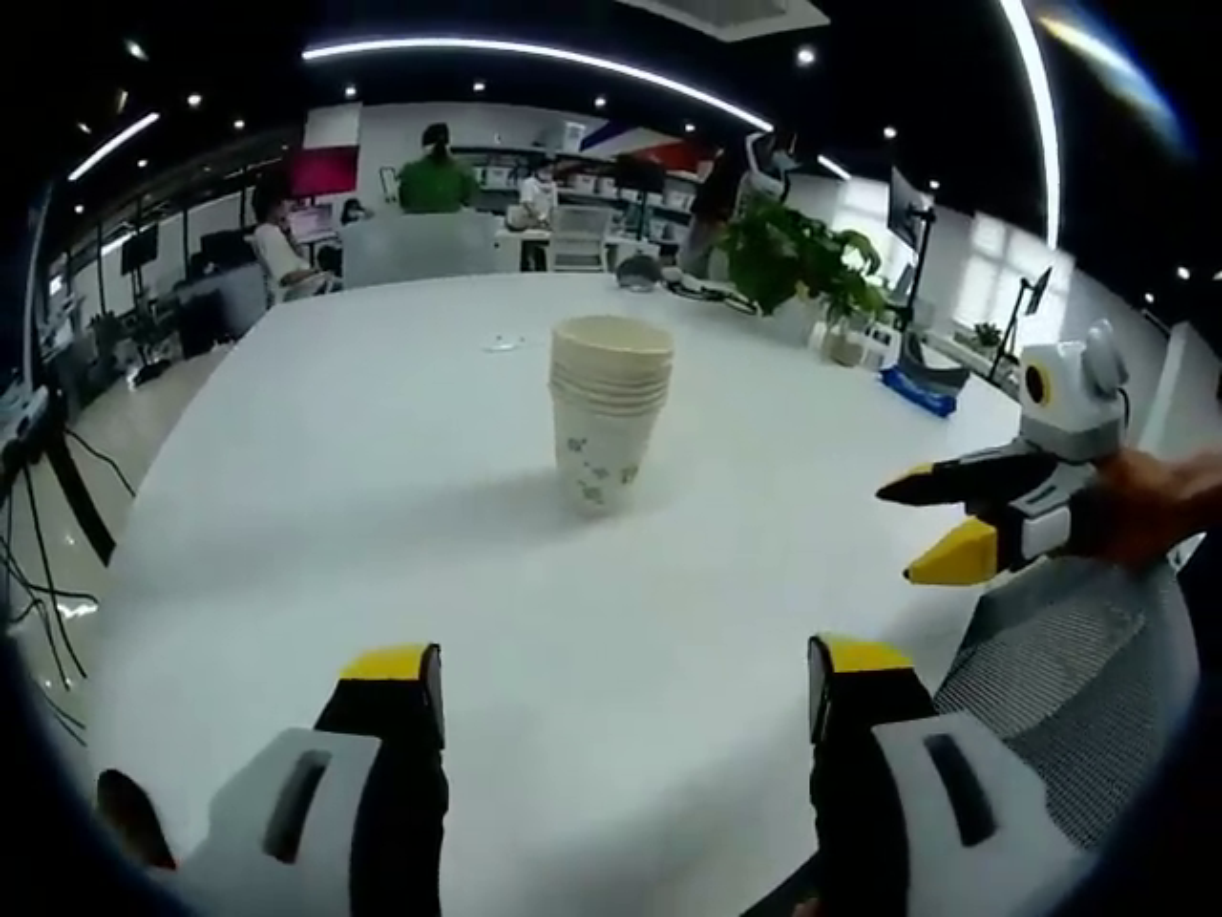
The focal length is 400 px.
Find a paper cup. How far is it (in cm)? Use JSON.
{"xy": [600, 447], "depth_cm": 23.9}
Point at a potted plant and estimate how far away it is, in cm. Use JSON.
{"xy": [791, 266], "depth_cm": 68.7}
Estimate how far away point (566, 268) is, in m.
2.883
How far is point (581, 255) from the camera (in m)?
2.891
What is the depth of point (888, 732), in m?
0.054
